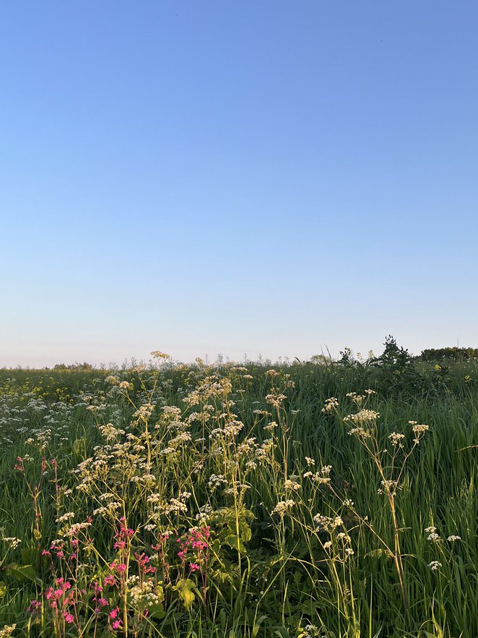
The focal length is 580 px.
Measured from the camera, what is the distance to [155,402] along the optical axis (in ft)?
30.4

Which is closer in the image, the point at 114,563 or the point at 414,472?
the point at 114,563

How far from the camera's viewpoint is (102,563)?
4914mm

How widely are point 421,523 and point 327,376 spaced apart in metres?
5.09

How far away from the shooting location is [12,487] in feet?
23.9

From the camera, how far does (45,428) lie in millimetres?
8759

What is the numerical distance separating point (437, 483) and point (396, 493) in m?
0.68

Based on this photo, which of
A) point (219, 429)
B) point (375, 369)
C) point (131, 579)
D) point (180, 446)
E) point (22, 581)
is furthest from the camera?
point (375, 369)

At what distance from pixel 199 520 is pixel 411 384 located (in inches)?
234

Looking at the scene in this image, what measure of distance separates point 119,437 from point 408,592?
4.81m

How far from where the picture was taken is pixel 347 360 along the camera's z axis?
33.6 ft

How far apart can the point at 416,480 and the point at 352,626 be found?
7.71 ft

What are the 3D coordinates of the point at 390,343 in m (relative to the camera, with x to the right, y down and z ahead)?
(2.52, 0.43, 9.77)

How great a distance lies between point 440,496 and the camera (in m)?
5.83

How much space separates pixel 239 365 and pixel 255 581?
8.82m

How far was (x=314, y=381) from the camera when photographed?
9.96 metres

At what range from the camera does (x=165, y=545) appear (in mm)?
4678

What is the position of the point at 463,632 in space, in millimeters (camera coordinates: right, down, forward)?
(1438, 2014, 3775)

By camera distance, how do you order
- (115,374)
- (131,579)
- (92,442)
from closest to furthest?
(131,579) → (92,442) → (115,374)

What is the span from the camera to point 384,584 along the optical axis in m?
4.29

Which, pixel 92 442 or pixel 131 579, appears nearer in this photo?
pixel 131 579

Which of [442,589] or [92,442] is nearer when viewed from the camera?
[442,589]

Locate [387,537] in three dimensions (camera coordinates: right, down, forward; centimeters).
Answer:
(123, 183, 490)
